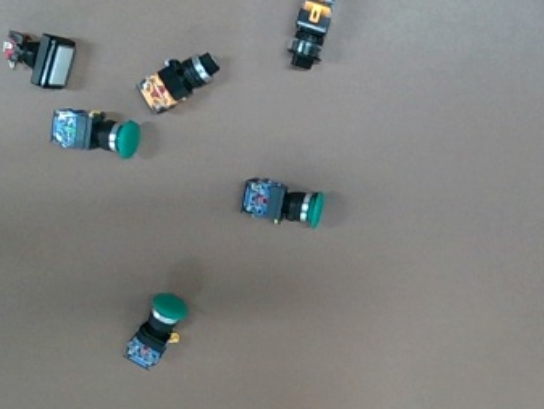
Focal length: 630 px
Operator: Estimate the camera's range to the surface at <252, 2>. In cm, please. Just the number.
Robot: 61.6
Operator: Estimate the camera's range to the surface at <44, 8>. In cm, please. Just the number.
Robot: 64.5
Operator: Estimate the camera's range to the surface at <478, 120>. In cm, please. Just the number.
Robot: 60.8
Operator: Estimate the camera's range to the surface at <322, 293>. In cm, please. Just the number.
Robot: 66.6
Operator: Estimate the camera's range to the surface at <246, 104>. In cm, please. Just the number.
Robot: 63.6
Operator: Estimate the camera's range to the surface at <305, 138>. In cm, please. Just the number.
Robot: 63.5
